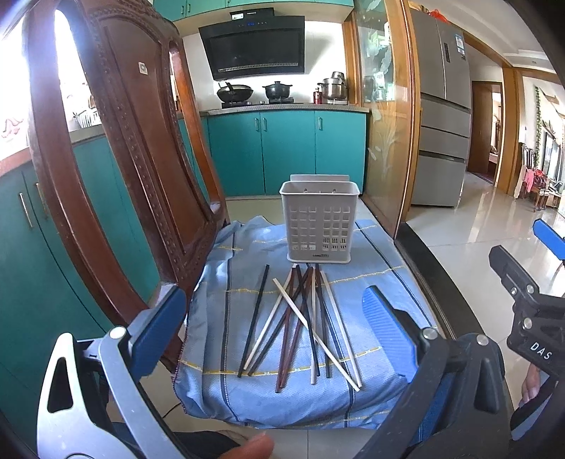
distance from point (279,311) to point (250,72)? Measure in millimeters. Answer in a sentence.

They're about 2067 mm apart.

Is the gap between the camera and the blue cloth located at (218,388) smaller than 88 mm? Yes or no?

No

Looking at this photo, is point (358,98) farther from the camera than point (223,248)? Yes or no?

Yes

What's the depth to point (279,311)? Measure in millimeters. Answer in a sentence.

Its depth is about 339 mm.

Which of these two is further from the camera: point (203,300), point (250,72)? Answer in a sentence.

It's point (250,72).

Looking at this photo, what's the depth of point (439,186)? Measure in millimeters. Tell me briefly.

Around 1472 mm.

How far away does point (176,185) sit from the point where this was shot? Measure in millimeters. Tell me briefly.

318 mm or so.

